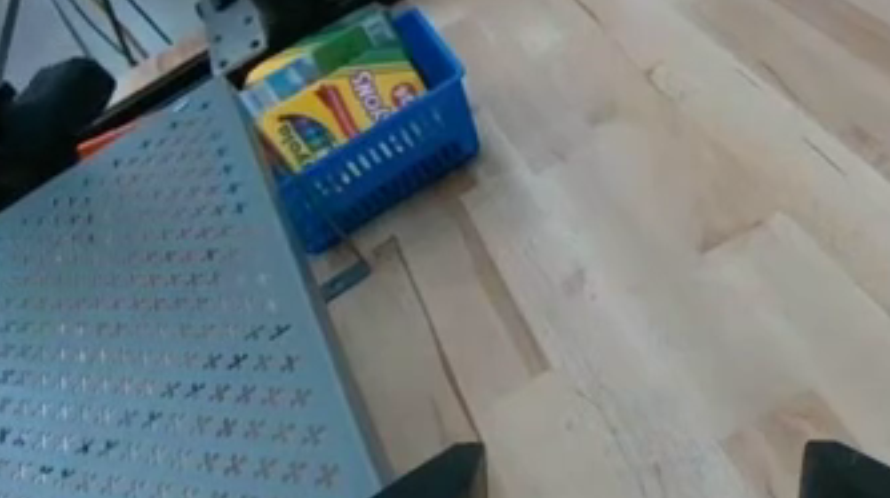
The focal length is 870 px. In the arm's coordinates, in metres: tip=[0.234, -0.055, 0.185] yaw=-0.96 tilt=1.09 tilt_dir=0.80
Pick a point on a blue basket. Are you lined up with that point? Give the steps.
Blue basket: pixel (339, 193)
Going straight down, the gripper lands: below the image
Gap right in the image ~ -0.214 m
Gap up in the image ~ 0.323 m
Image right, in the arm's axes = (cos(yaw), sin(yaw)) = (cos(-0.96), sin(-0.96)) = (0.574, -0.819)
Image up, in the arm's axes = (-sin(yaw), cos(yaw)) = (0.819, 0.574)
Move = gap right * image right + gap up * image up = -0.214 * (0.574, -0.819) + 0.323 * (0.819, 0.574) = (0.142, 0.361) m
Target = tip + move = (0.234, -0.055) + (0.142, 0.361) = (0.376, 0.306) m
Length of the move = sqrt(0.142**2 + 0.361**2) = 0.388 m
Lined up (within 0.02 m)? 0.388 >= 0.02, so no
